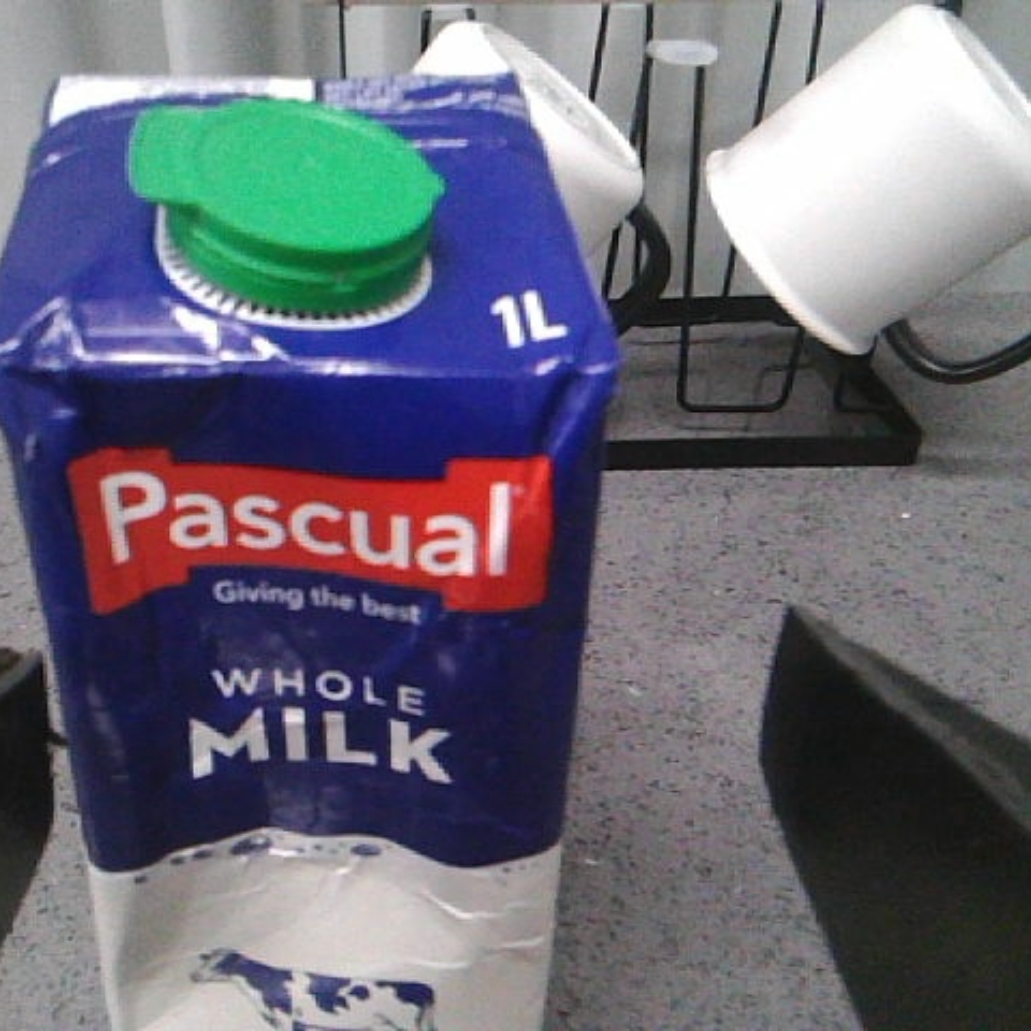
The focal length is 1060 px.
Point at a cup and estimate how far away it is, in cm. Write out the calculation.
Location: (911, 162)
Edges: (812, 82), (1023, 359)
Size in pixels = √((1023 − 812)² + (359 − 82)²) = 348 px
Real size ≈ 11.9 cm
Distance from the camera = focal length × real size ÷ size in pixels = 1060 × 11.9 ÷ 348 = 36.2 cm
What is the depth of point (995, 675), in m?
0.337
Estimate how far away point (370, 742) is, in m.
0.141
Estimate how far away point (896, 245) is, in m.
0.349
